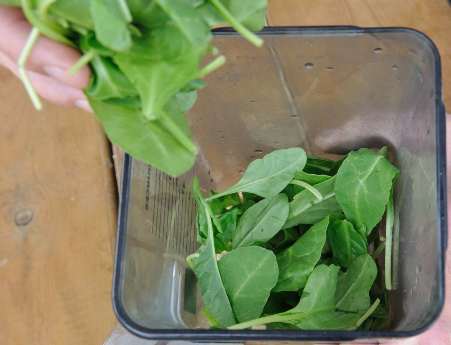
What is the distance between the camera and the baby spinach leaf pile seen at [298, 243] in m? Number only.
0.404
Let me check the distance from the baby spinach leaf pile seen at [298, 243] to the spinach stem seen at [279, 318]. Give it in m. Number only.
0.049
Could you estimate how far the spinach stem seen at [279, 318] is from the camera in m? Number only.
0.386
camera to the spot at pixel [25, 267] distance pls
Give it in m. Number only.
0.531
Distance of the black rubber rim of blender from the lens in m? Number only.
0.322
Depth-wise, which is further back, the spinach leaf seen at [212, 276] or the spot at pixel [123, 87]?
spinach leaf seen at [212, 276]
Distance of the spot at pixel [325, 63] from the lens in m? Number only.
0.398
